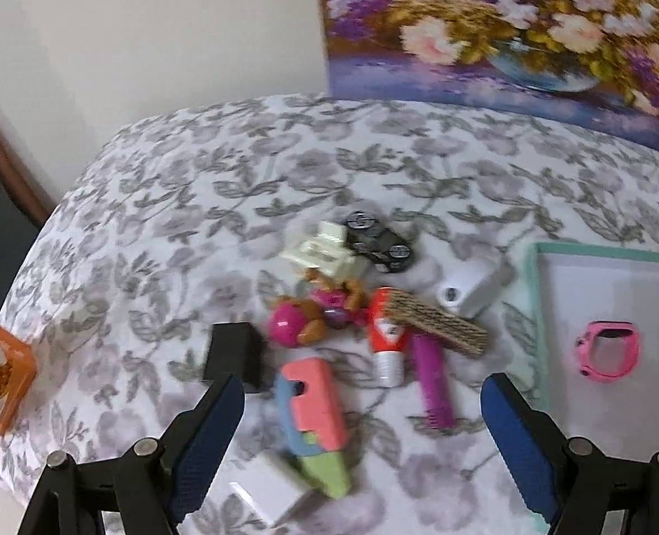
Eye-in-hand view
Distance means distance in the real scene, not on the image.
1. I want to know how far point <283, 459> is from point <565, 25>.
Approximately 57.7 centimeters.
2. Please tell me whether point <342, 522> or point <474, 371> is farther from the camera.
Point <474, 371> is more distant.
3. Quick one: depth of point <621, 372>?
It's roughly 18.9 centimeters from the lens.
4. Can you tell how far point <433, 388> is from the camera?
Point <433, 388> sits about 22.4 centimeters away.
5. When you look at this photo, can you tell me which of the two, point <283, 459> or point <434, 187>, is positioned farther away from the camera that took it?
Point <434, 187> is more distant.
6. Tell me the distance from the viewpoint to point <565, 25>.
28.3 centimeters, roughly.
